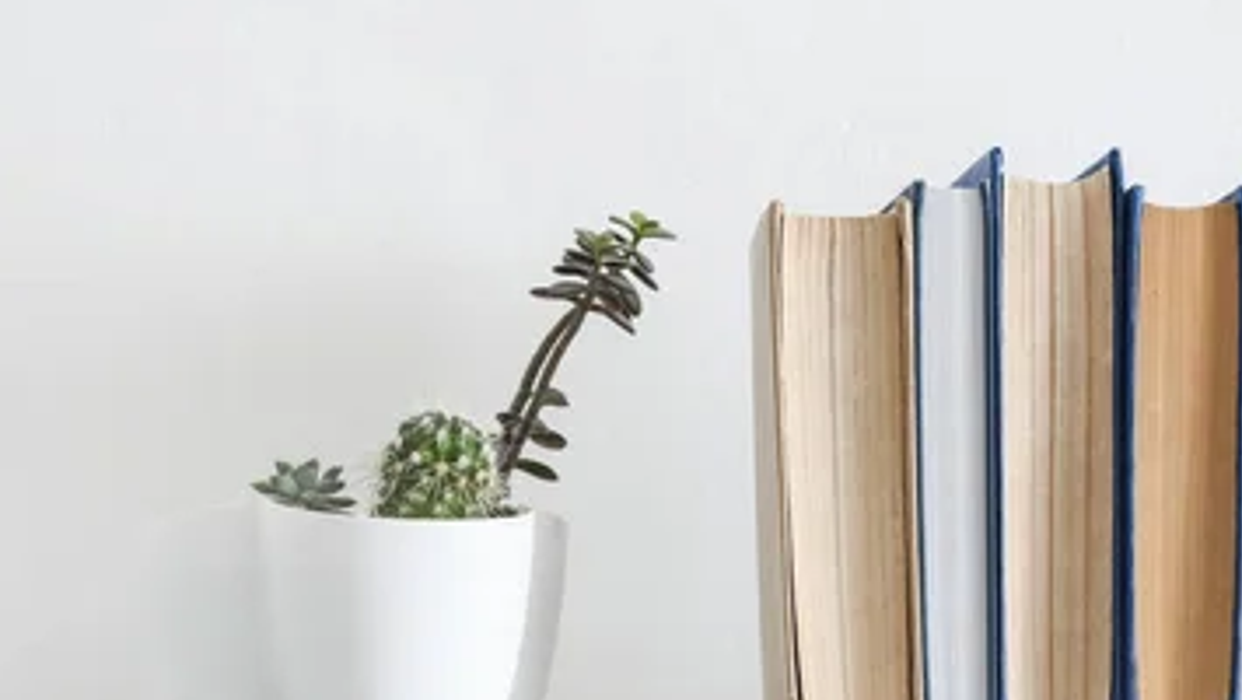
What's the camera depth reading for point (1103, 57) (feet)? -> 5.6 feet or so.
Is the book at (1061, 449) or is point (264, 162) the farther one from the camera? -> Looks like point (264, 162).
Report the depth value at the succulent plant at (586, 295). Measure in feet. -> The depth is 4.9 feet.
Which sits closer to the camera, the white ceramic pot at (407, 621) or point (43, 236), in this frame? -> The nearer one is the white ceramic pot at (407, 621).
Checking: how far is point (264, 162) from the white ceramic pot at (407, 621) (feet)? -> 1.1 feet or so.
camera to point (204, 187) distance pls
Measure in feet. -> 5.5 feet or so.
